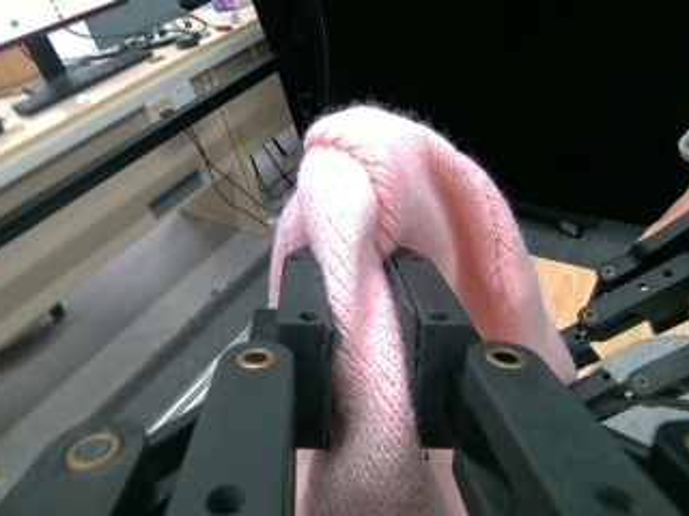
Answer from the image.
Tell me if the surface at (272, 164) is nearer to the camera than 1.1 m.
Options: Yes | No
No

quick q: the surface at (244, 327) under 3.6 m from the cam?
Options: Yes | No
Yes

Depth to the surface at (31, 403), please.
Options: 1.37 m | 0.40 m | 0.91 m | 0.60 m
1.37 m

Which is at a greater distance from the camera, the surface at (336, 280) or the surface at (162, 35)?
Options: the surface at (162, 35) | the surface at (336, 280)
the surface at (162, 35)

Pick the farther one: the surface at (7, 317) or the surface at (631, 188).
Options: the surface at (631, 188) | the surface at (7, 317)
the surface at (631, 188)

